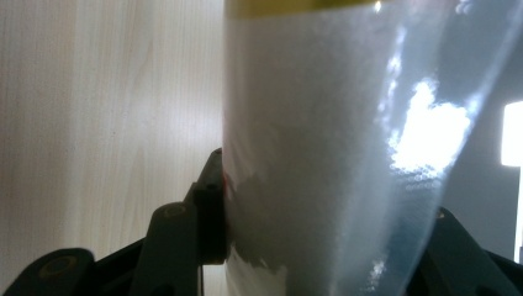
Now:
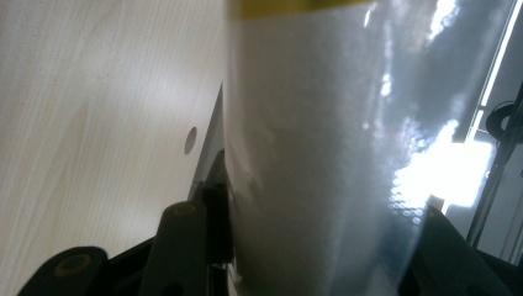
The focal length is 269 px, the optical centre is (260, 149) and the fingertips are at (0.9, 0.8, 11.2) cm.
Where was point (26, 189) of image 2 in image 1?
[110, 232]
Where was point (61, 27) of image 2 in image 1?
[111, 86]
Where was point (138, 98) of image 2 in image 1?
[182, 133]
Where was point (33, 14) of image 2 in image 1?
[90, 81]
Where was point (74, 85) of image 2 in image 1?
[129, 133]
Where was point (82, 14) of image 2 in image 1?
[124, 70]
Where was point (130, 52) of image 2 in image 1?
[167, 93]
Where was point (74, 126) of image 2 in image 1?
[136, 169]
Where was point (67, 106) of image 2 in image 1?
[127, 153]
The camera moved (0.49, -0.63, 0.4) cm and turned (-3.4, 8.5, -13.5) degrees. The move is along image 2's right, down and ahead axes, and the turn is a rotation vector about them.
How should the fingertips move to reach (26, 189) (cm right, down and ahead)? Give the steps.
In image 1: (110, 232)
Lens distortion: small
With the camera's turn undone = (110, 232) rotated by (3.4, -8.5, 13.5) degrees = (40, 177)
Shift in x = 40 − 26 = 14 px
Pixels from centre = 40 − 260 = -220 px
Depth = (focal length × move right − pixels from centre × move ahead) ÷ shift = (269 × 0.49 − (-220) × 0.4) ÷ 14 = (131.81 − (-88)) ÷ 14 = 219.81 ÷ 14 = 15.7 cm
Right of the camera ≈ -13.8 cm
Down from the camera ≈ 2.4 cm
From the fingertips = (right, down, depth) − fingertips = (-13.8, 2.4, 15.7) − (0.9, 0.8, 11.2) = (-14.7, 1.6, 4.5) cm
If I closed now, would that point be between the fingertips? no
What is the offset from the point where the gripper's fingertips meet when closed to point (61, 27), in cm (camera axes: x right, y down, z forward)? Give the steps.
In image 1: (111, 86)
Lens distortion: small
With the camera's turn undone = (111, 86) rotated by (3.4, -8.5, 13.5) degrees = (74, 20)
Shift in x = 74 − 61 = 13 px
Pixels from centre = 74 − 260 = -186 px
Depth = (focal length × move right − pixels from centre × move ahead) ÷ shift = (269 × 0.49 − (-186) × 0.4) ÷ 13 = (131.81 − (-74.4)) ÷ 13 = 206.21 ÷ 13 = 15.9 cm
Right of the camera ≈ -12.0 cm
Down from the camera ≈ -7.2 cm
From the fingertips = (right, down, depth) − fingertips = (-12.0, -7.2, 15.9) − (0.9, 0.8, 11.2) = (-12.9, -8.0, 4.7) cm
If I closed now, would that point be between the fingertips? no
